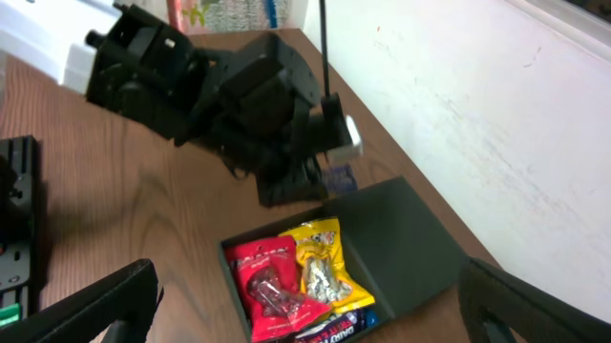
[INFO] the lid at (410, 253) width (real): 7.9 in
[INFO] viewer distance to the yellow packet at (327, 284): 17.9 in
[INFO] real distance the lid at (410, 253) to the yellow packet at (327, 284): 5.6 in
